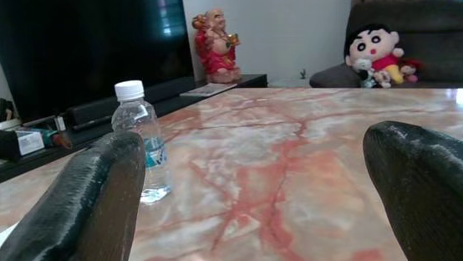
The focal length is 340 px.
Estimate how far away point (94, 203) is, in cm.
6.2
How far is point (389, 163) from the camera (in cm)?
8.7
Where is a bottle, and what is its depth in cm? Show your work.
Location: (135, 116)
Edges: (121, 83), (160, 199)
Span in the image = sqrt((160 - 121)**2 + (199 - 83)**2) = 122 px
True span ~ 13.7 cm
Depth = focal length * true span / span in the image = 340 * 13.7 / 122 = 38.2 cm
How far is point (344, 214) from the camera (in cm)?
32.8
